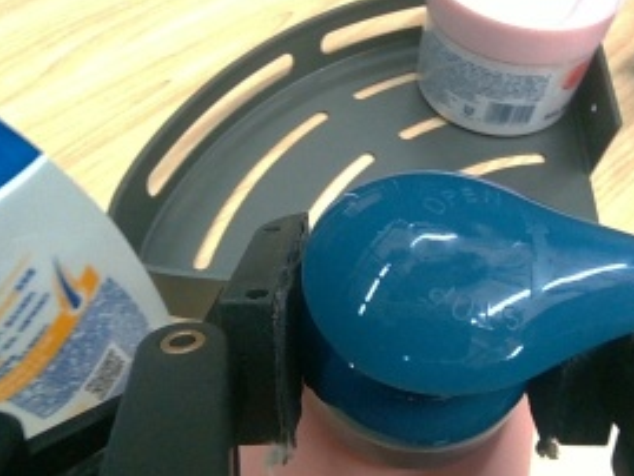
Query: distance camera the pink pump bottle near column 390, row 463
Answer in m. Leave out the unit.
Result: 0.089
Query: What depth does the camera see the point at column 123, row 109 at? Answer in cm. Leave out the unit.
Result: 30.3
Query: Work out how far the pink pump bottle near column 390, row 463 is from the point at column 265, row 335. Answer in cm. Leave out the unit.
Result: 3.5
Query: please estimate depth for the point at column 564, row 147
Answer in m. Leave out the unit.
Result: 0.275
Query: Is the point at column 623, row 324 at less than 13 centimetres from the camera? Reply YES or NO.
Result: YES
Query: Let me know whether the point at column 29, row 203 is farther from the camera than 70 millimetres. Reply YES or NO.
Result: YES
